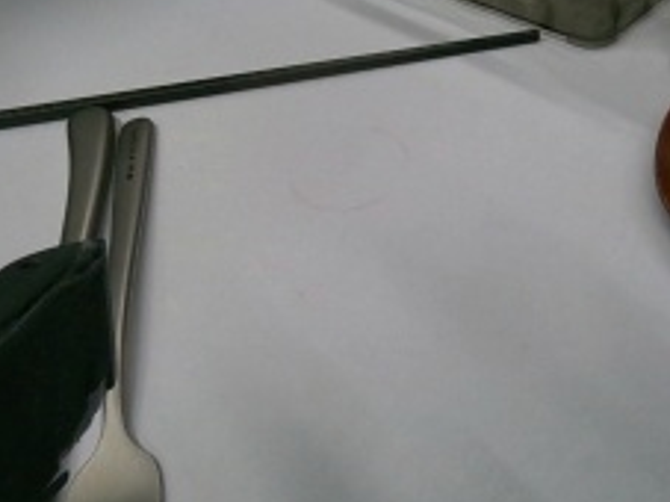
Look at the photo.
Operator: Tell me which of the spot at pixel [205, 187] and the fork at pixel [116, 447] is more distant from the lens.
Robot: The spot at pixel [205, 187].
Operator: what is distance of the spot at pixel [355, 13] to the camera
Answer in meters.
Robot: 0.270 meters.
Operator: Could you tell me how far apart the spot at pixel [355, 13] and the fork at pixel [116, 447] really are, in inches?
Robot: 7.7 inches.
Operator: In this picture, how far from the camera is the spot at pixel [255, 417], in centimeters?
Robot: 15.7 centimeters.
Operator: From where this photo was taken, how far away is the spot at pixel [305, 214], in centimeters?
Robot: 19.9 centimeters.
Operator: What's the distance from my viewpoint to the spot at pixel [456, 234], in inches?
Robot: 7.2 inches.
